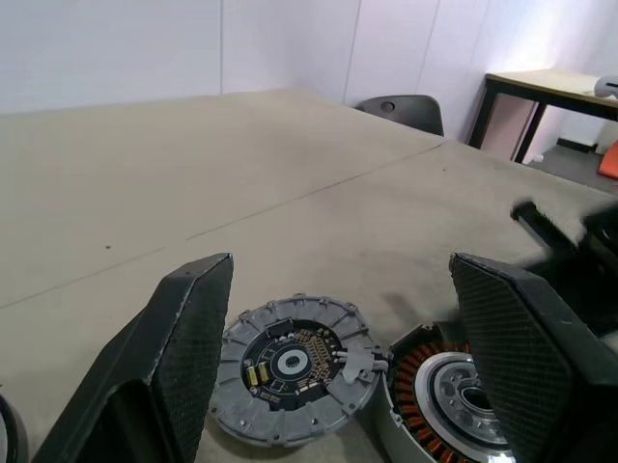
The 3D distance between the point at (500,416) and the point at (263,366) comes to 109 mm.
The spoked rotor at (291,367) is at a depth of 165 mm.
Measured in 3D, the distance from the point at (406,108) to the spoked rotor at (291,367) is 887 mm.
The depth of the point at (263,366) is 167 mm.
The depth at the point at (500,416) is 79 mm.
The point at (406,108) sits deeper in the scene than the point at (459,274), by 827 mm.
Taking depth into account, the point at (444,369) and the point at (459,274) are 76 mm apart.
The direct distance between the point at (396,21) and the point at (532,367) works out to 966 mm.
